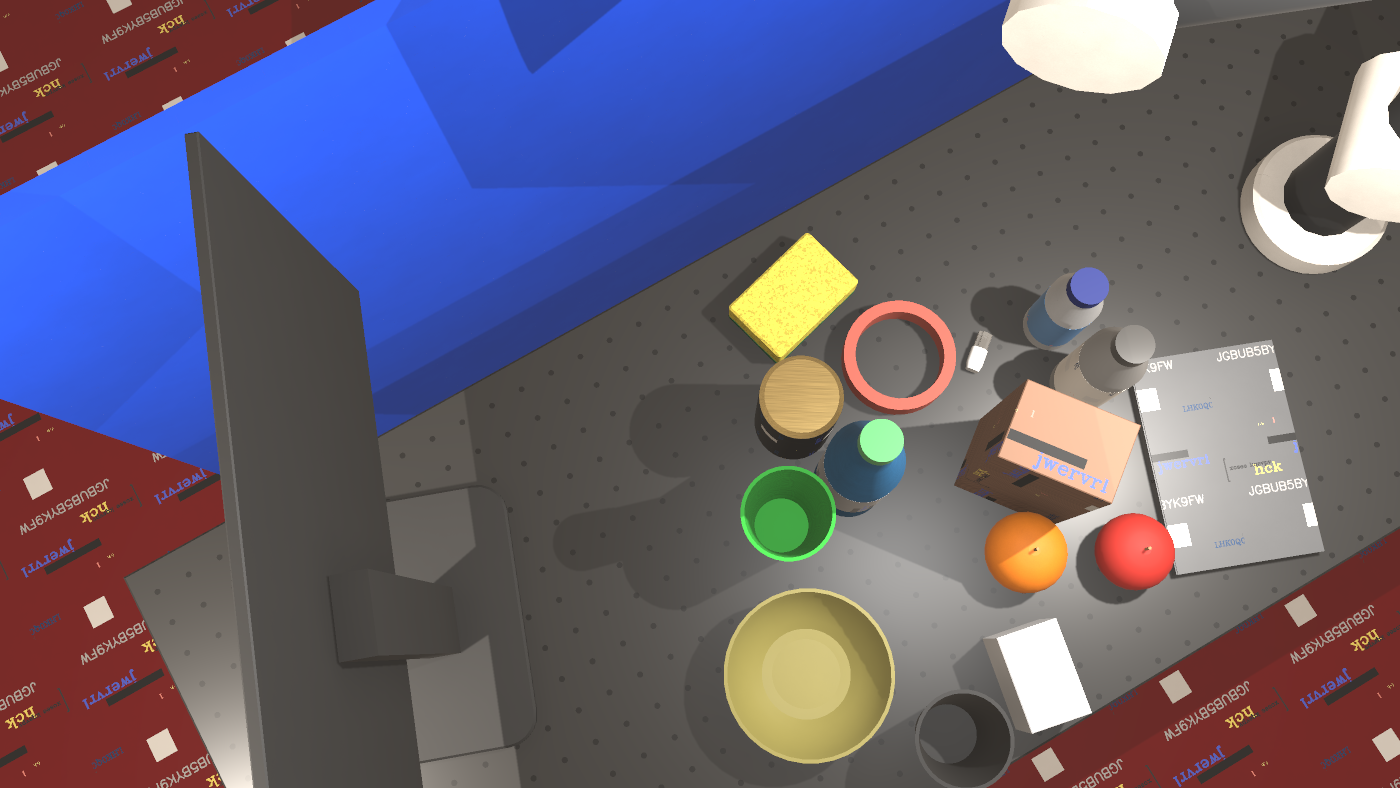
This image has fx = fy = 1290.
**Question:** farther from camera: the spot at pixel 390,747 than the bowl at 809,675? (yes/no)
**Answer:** no

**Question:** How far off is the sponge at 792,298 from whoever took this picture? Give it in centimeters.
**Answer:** 110.8cm

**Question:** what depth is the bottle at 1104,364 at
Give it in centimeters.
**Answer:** 99.9cm

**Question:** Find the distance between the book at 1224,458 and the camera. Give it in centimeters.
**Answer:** 109.8cm

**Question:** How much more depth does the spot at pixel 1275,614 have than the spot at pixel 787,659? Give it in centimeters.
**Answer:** 77.5cm

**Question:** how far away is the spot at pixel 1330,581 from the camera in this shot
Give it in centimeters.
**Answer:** 186.1cm

